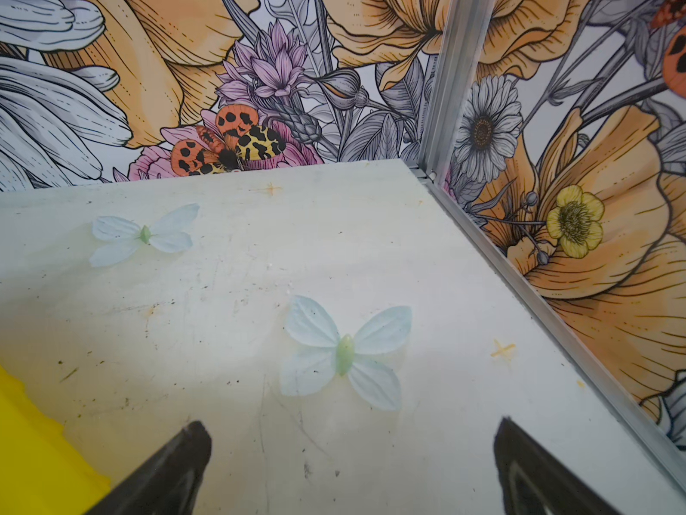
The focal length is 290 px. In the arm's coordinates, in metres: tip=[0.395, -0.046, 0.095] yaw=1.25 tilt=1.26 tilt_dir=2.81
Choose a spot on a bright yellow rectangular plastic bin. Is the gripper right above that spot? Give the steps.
Bright yellow rectangular plastic bin: at (15, 470)
Going straight down, the gripper lands at: (342, 493)
Error right in the image ≈ -0.115 m
Error up in the image ≈ -0.007 m (measured in the arm's xy plane; from this camera angle, the point appears above the landing spot)
Image right, in the arm's axes = (cos(yaw), sin(yaw)) = (cos(1.25), sin(1.25)) = (0.315, 0.949)
Image up, in the arm's axes = (-sin(yaw), cos(yaw)) = (-0.949, 0.315)
Move = error right · image right + error up · image up = -0.115 · (0.315, 0.949) + (-0.007) · (-0.949, 0.315) = (-0.030, -0.111) m
Goal = tip + move = (0.395, -0.046) + (-0.030, -0.111) = (0.365, -0.157) m
Length of the move = √((-0.030)² + (-0.111)²) = 0.115 m
Lined up (within 0.02 m)? 0.115 ≥ 0.02, so no
